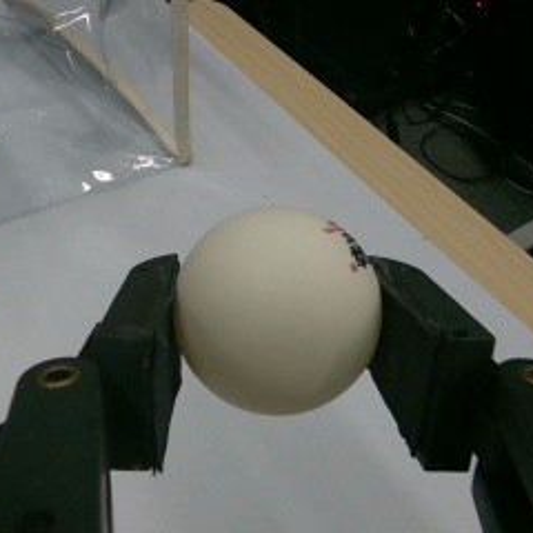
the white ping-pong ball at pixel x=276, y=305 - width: 3.6 cm
